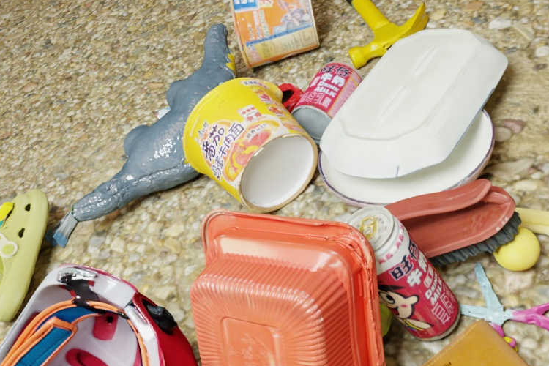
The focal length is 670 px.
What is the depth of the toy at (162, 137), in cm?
89.8
